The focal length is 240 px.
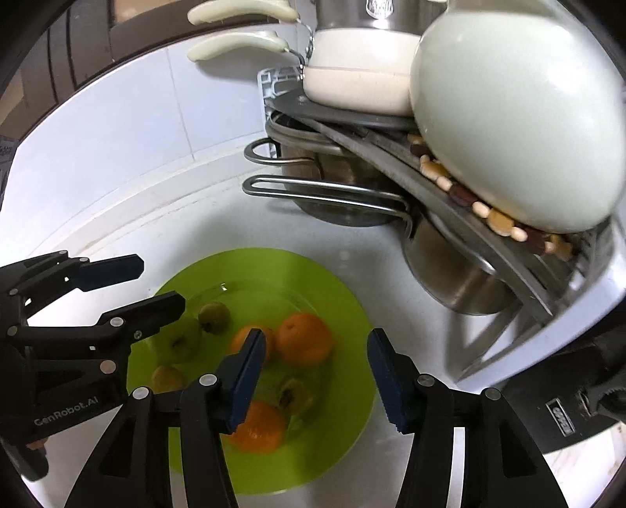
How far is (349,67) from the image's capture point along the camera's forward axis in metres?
0.153

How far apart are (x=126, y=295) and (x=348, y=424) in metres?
0.279

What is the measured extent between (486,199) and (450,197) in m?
0.021

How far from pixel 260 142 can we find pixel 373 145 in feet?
0.477

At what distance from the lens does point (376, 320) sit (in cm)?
21.0

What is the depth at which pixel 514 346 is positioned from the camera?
0.092 meters

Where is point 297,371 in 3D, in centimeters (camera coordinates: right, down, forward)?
(-1.4, 7.9, 17.4)

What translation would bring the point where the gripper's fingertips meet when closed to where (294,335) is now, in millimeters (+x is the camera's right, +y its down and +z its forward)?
(-17, 10, 33)

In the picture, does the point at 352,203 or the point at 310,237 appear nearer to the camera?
the point at 352,203

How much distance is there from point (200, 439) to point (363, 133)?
0.204 metres

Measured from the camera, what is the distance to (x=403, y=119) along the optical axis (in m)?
0.166

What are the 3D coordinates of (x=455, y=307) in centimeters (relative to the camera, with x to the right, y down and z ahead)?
(13.6, 3.8, 20.6)

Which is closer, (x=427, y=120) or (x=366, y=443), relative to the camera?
(x=427, y=120)

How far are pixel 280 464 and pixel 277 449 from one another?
11 millimetres

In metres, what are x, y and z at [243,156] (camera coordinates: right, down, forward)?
(-0.117, -0.180, 0.344)

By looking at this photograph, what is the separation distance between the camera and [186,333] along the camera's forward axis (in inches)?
6.37

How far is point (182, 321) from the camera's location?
16.2cm

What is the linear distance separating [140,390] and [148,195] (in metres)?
0.353

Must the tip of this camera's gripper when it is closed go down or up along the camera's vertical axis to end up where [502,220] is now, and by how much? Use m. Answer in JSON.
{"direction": "up", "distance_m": 0.062}

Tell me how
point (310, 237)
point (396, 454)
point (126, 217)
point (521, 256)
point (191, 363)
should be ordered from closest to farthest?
point (521, 256)
point (396, 454)
point (191, 363)
point (310, 237)
point (126, 217)

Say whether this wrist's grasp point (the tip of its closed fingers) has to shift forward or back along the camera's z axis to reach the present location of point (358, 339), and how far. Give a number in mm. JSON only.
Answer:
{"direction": "forward", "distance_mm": 50}

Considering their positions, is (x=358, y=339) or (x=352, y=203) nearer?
(x=358, y=339)

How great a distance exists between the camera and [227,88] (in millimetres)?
260

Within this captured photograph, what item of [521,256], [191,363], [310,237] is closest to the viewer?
[521,256]

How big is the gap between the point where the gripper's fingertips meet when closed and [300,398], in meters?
0.052

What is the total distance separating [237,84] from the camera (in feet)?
0.860

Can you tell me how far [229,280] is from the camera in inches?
8.88
